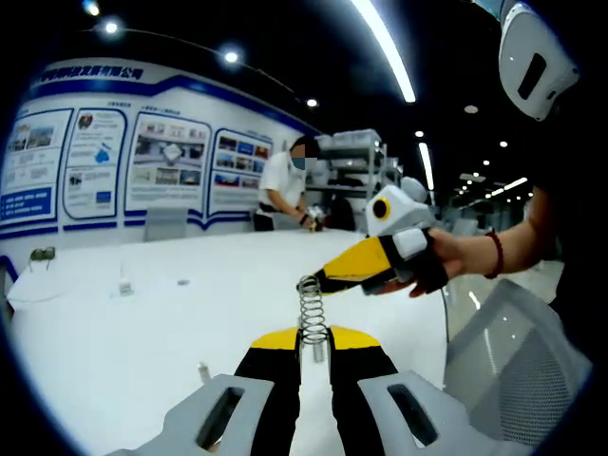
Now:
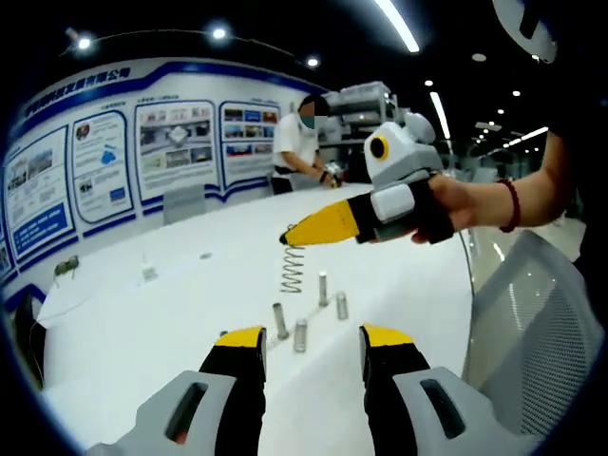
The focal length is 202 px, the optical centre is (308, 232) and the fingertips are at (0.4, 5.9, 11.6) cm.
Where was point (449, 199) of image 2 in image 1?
[444, 251]
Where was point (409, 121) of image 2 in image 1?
[407, 185]
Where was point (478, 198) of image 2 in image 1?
[466, 249]
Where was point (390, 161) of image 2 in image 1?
[392, 220]
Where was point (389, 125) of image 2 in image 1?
[390, 188]
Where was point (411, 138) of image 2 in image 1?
[410, 198]
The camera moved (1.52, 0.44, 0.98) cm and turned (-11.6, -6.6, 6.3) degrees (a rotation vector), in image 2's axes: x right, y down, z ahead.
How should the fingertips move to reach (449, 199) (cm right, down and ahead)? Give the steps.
Match in image 1: (444, 251)
Lens distortion: too large to triangulate
Depth by eye ≈ 16.9 cm
Right of the camera ≈ 14.5 cm
Down from the camera ≈ -3.4 cm
From the fingertips = (right, down, depth) - fingertips = (14.5, -3.4, 16.9) - (0.4, 5.9, 11.6) = (14.1, -9.3, 5.3) cm
Between the fingers? no
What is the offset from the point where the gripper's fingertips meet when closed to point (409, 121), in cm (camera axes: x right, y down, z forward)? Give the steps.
Match in image 1: (407, 185)
Lens distortion: too large to triangulate
Depth by eye ≈ 17.0 cm
Right of the camera ≈ 10.7 cm
Down from the camera ≈ -11.8 cm
From the fingertips = (right, down, depth) - fingertips = (10.7, -11.8, 17.0) - (0.4, 5.9, 11.6) = (10.3, -17.7, 5.4) cm
Between the fingers? no
